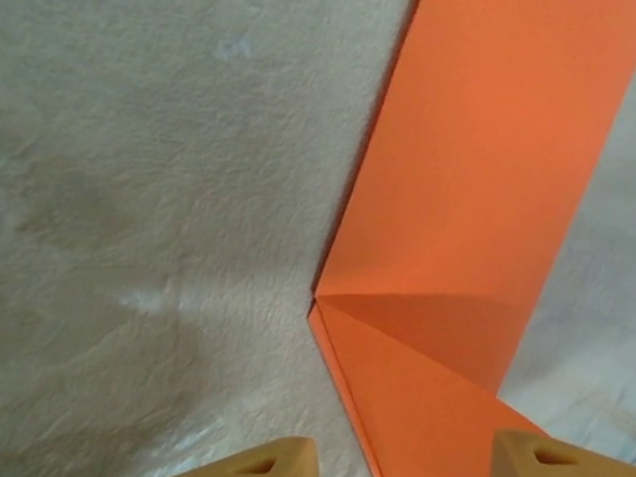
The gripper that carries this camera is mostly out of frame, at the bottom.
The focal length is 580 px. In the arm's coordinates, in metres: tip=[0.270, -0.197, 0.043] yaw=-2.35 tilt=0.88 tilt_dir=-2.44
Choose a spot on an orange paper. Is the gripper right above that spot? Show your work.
Orange paper: pixel (526, 37)
Spot straight below the gripper: (282, 376)
Error right in the image ≈ 0.075 m
Error up in the image ≈ 0.053 m
Image right, in the arm's axes = (cos(yaw), sin(yaw)) = (cos(-2.35), sin(-2.35)) = (-0.703, -0.711)
Image up, in the arm's axes = (-sin(yaw), cos(yaw)) = (0.711, -0.703)
Move = error right × image right + error up × image up = 0.075 × (-0.703, -0.711) + 0.053 × (0.711, -0.703) = (-0.015, -0.091) m
Target = tip + move = (0.270, -0.197) + (-0.015, -0.091) = (0.255, -0.288) m
Distance to move = √((-0.015)² + (-0.091)²) = 0.092 m
Lined up (within 0.02 m)? 0.092 ≥ 0.02, so no
